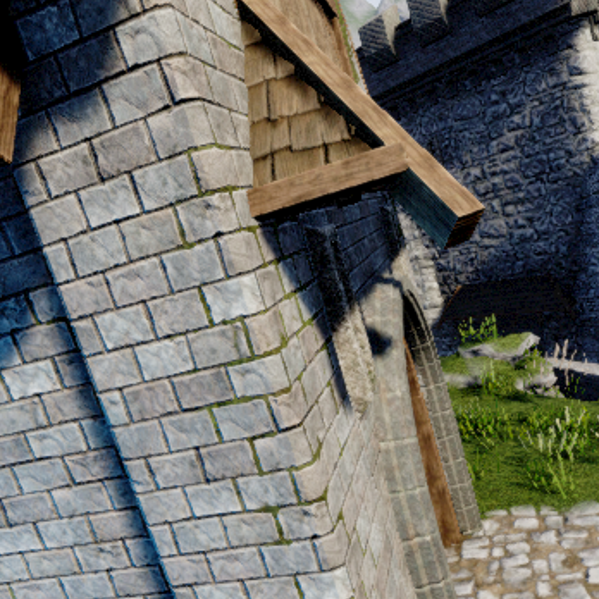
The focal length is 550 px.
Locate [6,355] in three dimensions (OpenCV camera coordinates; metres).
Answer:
(-1.62, 0.32, 3.13)

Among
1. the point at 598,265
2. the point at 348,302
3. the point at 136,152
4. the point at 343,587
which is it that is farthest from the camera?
the point at 598,265

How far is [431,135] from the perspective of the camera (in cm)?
2379

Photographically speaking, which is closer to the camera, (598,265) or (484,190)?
(598,265)

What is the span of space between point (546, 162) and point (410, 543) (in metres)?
20.1

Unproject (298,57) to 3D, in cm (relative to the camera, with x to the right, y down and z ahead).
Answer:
(0, -120, 283)

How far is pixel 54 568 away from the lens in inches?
132

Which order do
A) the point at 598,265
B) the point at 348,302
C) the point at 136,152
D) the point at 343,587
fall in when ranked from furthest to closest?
the point at 598,265 → the point at 348,302 → the point at 343,587 → the point at 136,152

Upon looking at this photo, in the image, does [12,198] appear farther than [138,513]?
No

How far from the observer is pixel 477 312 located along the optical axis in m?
23.6

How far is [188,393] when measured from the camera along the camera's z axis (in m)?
2.62

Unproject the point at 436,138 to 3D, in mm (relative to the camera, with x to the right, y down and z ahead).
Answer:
(5894, -6818, 23610)

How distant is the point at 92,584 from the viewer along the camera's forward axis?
331 cm

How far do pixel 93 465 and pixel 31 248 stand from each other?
4.04ft

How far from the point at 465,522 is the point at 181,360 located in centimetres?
625

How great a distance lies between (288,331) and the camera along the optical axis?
2689 mm

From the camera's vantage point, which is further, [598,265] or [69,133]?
[598,265]

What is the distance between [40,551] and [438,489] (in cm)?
527

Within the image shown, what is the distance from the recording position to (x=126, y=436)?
2765mm

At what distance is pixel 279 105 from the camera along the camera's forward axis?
284 centimetres

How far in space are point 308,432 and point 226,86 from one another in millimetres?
1702

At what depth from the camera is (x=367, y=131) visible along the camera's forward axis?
2528 mm

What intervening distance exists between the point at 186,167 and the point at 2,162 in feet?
2.31
